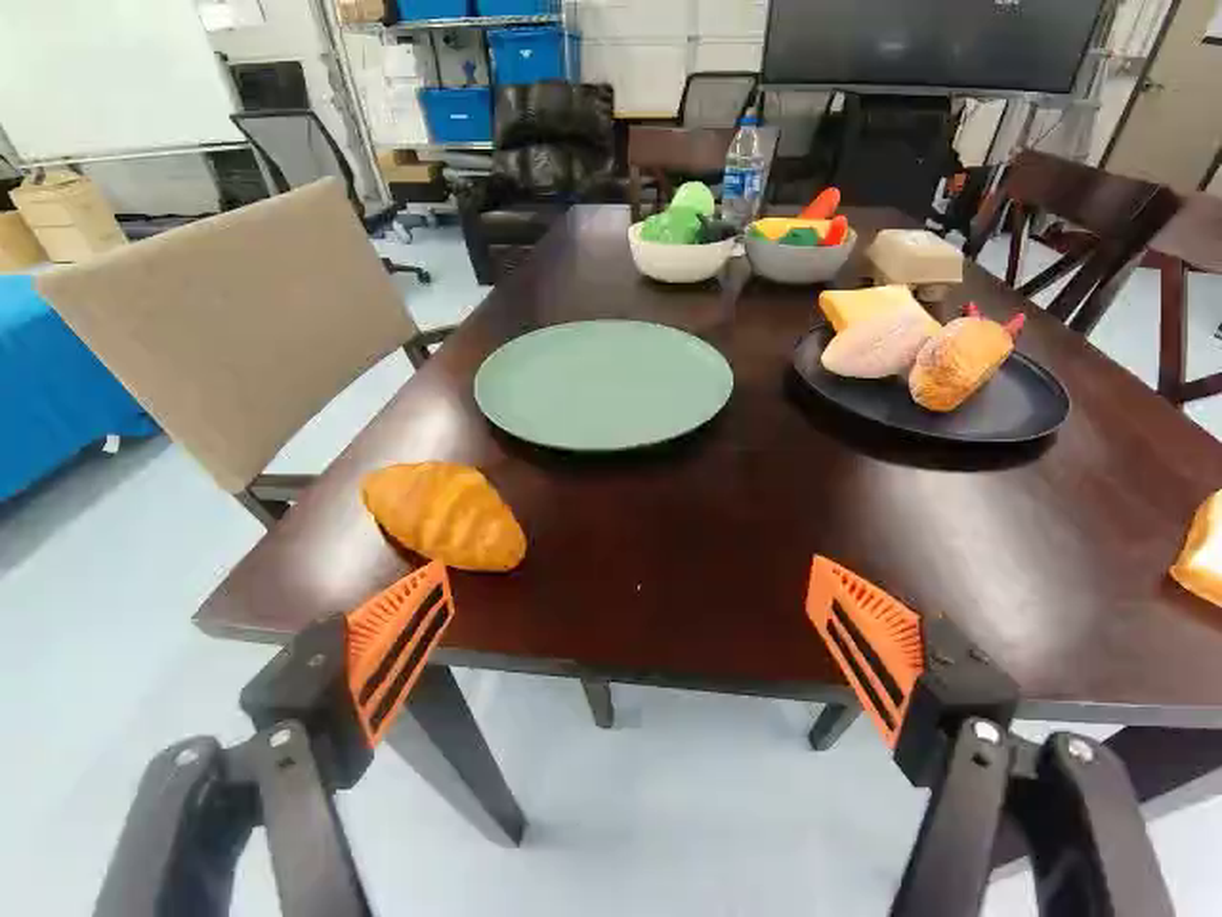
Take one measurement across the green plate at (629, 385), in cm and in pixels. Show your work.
Physical span ≈ 25.5 cm
Endpoints: (474, 385), (732, 385)
Apparent span = 732 - 474 = 258 px
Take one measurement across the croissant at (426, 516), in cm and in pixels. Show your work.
Physical span ≈ 9.2 cm
Endpoints: (375, 516), (512, 516)
Apparent span = 512 - 375 = 137 px
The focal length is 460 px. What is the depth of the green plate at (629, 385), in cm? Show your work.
Distance from the camera = focal length * physical span / apparent span = 460 * 25.5 / 258 = 45.5 cm
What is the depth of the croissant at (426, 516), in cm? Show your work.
Distance from the camera = focal length * physical span / apparent span = 460 * 9.2 / 137 = 30.9 cm
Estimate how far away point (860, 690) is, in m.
0.143
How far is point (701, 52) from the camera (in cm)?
322.5
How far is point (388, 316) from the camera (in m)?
0.790
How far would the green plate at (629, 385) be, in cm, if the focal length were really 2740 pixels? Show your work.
Distance from the camera = focal length * physical span / apparent span = 2740 * 25.5 / 258 = 270.8 cm
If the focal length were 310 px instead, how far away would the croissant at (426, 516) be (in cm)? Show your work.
Distance from the camera = focal length * physical span / apparent span = 310 * 9.2 / 137 = 20.8 cm
